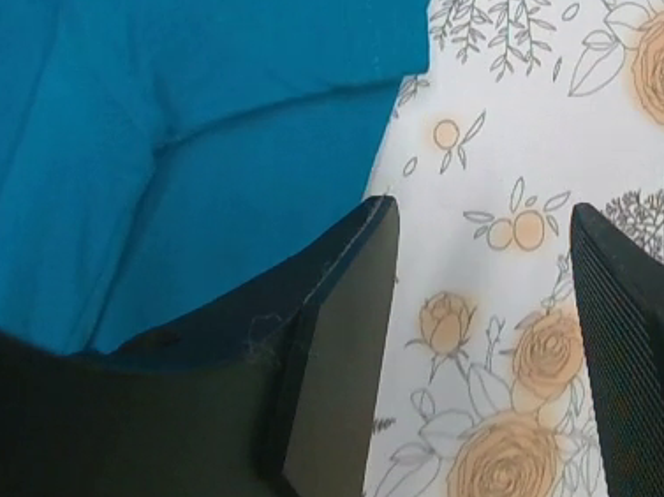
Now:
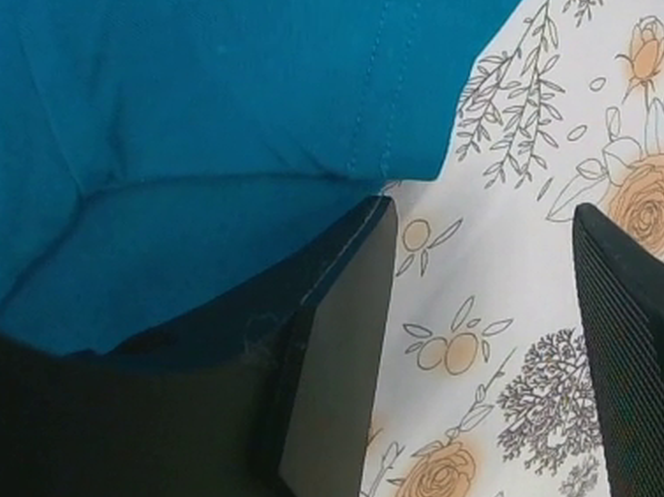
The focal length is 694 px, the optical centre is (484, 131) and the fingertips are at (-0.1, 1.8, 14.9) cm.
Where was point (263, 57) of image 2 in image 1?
[253, 14]
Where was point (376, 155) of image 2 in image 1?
[368, 63]
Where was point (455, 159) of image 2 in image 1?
[457, 62]
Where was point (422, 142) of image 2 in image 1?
[403, 43]
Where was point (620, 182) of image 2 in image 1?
[636, 45]
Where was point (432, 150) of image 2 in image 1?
[414, 48]
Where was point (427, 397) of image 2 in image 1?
[509, 274]
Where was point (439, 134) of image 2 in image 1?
[416, 35]
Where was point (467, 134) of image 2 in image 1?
[462, 39]
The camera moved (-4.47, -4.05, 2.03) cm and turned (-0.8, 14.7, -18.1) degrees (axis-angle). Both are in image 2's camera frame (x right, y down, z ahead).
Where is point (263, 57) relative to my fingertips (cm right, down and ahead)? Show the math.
In image 1: (253, 14)
Lens distortion: small
Without the rotation = (253, 14) rotated by (0.8, -14.7, 18.1) degrees = (93, -116)
Disparity in y = -116 - 57 = -173 px
Pixels from centre = -116 - 131 = -247 px
Depth = (focal length * move down - pixels from centre * move ahead) / disparity = (694 * (-4.05) - (-247) * 2.03) / (-173) = (-2810.7 - (-501.41)) / (-173) = -2309.29 / (-173) = 13.3 cm
Right of the camera = (x - centre x) * depth / focal length = (263 - 484) * 13.3 / 694 = -4.2 cm
Down from the camera = (y - centre y) * depth / focal length = (57 - 131) * 13.3 / 694 = -1.4 cm
From the fingertips = (right, down, depth) - fingertips = (-4.2, -1.4, 13.3) - (-0.1, 1.8, 14.9) = (-4.1, -3.2, -1.6) cm
Would closing now pinch that exact spot? no
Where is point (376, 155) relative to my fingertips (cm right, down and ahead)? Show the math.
In image 1: (368, 63)
Lens distortion: small
Without the rotation = (368, 63) rotated by (0.8, -14.7, 18.1) degrees = (207, -17)
Disparity in y = -17 - 155 = -172 px
Pixels from centre = -17 - 131 = -148 px
Depth = (focal length * move down - pixels from centre * move ahead) / disparity = (694 * (-4.05) - (-148) * 2.03) / (-172) = (-2810.7 - (-300.44)) / (-172) = -2510.26 / (-172) = 14.6 cm
Right of the camera = (x - centre x) * depth / focal length = (376 - 484) * 14.6 / 694 = -2.3 cm
Down from the camera = (y - centre y) * depth / focal length = (155 - 131) * 14.6 / 694 = 0.5 cm
From the fingertips = (right, down, depth) - fingertips = (-2.3, 0.5, 14.6) - (-0.1, 1.8, 14.9) = (-2.2, -1.3, -0.3) cm
Would closing now pinch that exact spot? maybe
